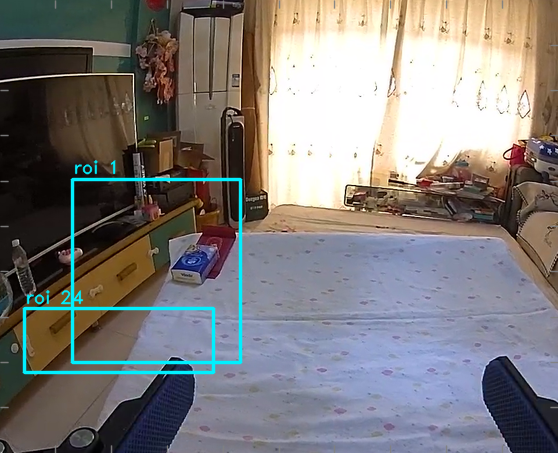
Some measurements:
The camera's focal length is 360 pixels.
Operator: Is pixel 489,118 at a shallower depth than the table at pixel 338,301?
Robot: Nope.
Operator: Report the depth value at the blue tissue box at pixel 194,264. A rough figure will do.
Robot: Maybe 0.6 meters.
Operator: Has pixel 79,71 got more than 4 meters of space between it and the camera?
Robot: Nope.
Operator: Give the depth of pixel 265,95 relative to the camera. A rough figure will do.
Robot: It's 3.0 meters away.
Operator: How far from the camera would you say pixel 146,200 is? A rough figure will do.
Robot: The depth is 2.1 meters.
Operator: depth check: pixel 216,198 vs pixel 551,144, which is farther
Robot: Pixel 216,198 is further away.
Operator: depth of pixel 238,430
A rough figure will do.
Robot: 0.3 meters.
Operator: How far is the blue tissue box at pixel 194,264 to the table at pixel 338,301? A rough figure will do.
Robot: It's about 0.2 meters.
